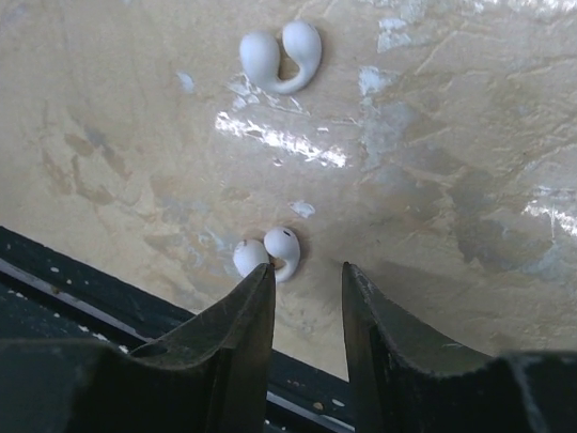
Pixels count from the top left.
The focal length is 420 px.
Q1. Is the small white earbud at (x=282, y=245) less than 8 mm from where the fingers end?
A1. no

